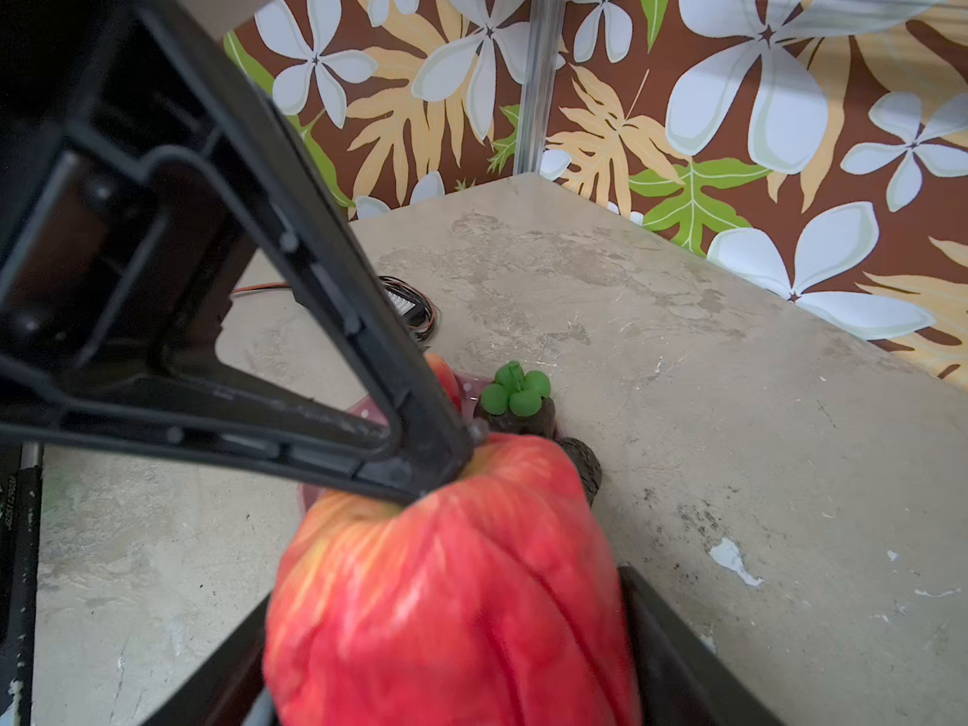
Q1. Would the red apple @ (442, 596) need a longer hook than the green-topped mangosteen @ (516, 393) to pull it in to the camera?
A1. no

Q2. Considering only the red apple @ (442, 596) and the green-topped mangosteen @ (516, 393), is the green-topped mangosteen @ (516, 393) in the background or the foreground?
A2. the background

